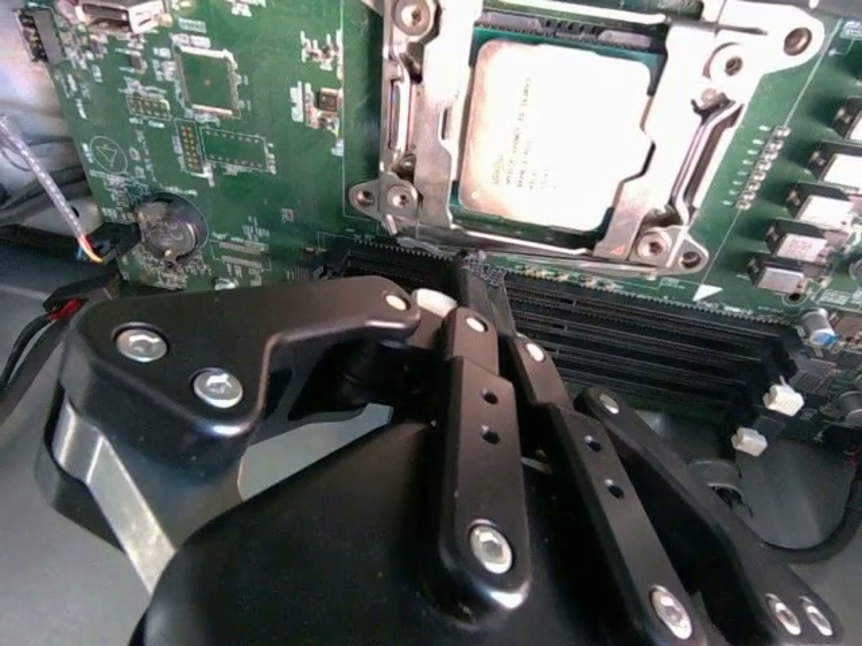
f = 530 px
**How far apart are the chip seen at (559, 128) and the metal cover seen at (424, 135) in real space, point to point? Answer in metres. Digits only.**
0.033

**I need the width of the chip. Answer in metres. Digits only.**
0.044

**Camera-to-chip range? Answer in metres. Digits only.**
0.126

